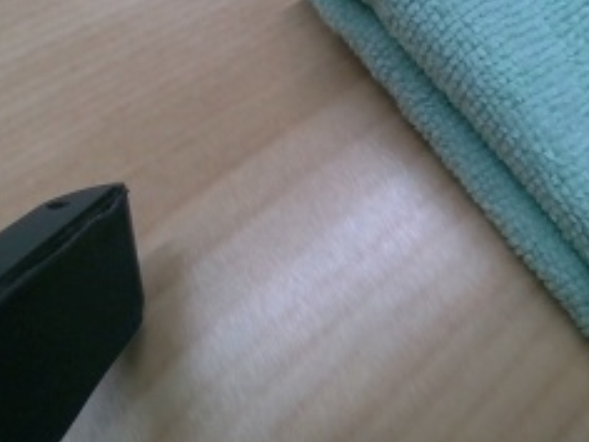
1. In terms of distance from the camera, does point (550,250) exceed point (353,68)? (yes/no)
no
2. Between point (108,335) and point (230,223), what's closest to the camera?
point (108,335)
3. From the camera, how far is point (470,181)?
9.9cm
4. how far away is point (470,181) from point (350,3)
4.0cm
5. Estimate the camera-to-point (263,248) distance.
10.4cm
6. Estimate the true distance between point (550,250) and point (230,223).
5.9cm
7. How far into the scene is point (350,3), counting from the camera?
10.1cm
